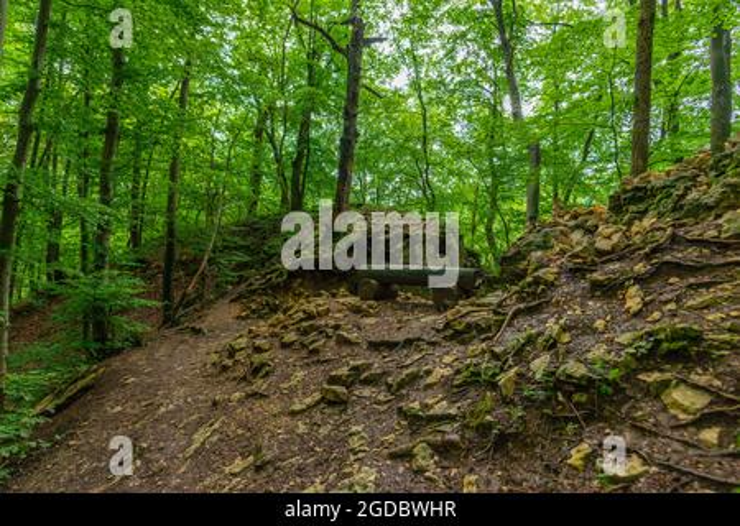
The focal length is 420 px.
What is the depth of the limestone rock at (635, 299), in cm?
440.2
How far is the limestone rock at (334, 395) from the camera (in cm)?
526.6
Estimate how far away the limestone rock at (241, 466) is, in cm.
464.6
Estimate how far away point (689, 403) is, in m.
3.195
